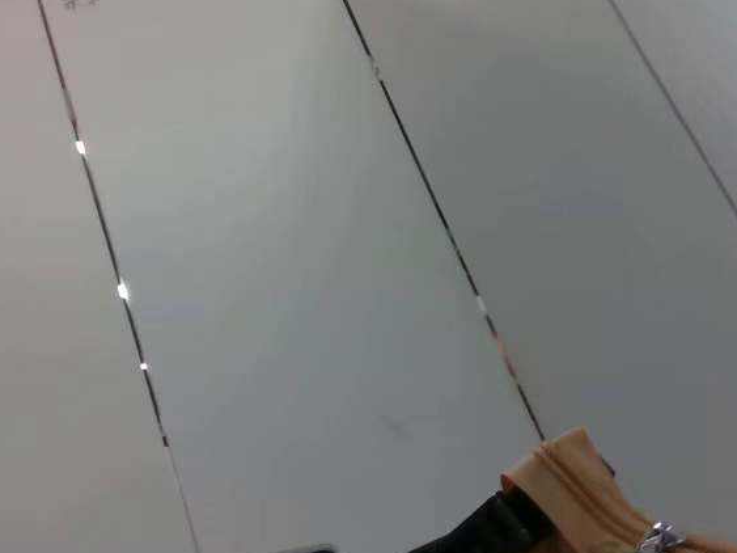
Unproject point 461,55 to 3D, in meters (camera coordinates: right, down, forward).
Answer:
(0.102, -0.241, 0.865)

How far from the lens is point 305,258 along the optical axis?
36.65 inches

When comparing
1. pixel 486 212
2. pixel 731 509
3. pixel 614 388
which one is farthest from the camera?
pixel 486 212

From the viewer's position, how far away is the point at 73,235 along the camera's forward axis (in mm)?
890

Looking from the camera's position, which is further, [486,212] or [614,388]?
[486,212]

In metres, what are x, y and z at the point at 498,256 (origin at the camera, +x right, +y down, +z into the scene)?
(0.147, -0.023, 0.896)

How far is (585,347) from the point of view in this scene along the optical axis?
2.614ft

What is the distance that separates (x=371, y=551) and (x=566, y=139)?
17.95 inches

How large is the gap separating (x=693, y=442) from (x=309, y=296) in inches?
16.98

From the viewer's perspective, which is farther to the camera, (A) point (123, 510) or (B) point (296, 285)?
(B) point (296, 285)

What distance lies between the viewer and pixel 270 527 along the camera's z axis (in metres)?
0.81

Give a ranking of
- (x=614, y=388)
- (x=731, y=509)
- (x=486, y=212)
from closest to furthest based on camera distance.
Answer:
(x=731, y=509), (x=614, y=388), (x=486, y=212)

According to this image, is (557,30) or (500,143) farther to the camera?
(500,143)

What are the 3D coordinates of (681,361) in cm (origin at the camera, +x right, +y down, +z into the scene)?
(27.0, 7.3, 68.6)

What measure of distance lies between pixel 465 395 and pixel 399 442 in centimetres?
9.5

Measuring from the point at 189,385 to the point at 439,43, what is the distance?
470 millimetres

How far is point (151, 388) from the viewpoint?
842 millimetres

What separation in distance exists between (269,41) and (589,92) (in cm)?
48.9

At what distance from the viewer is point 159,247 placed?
2.964 ft

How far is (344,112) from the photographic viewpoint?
40.07 inches

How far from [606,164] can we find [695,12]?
0.516 ft

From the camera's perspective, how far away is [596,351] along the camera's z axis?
0.78 metres

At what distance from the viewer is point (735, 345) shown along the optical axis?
630mm
